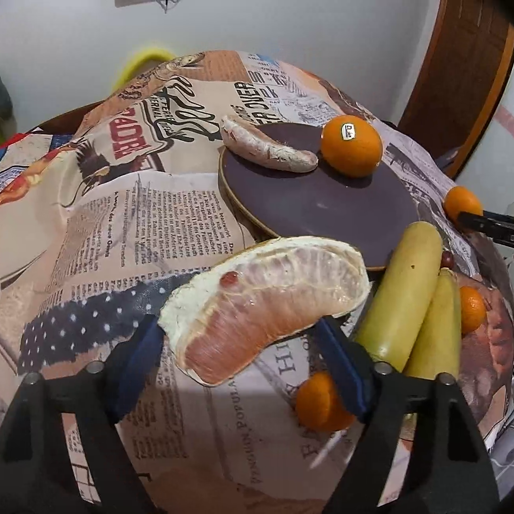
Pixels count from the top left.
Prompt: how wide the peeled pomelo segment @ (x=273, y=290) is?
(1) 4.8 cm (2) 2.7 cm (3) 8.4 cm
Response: 1

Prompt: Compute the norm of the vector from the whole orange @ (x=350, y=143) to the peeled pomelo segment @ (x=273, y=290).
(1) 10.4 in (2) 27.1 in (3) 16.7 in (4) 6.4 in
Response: 4

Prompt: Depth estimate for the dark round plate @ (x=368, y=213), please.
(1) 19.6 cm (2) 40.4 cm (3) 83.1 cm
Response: 1

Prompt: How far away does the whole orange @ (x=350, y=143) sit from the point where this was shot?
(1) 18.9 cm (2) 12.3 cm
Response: 1

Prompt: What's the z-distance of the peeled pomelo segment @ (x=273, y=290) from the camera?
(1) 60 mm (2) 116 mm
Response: 2

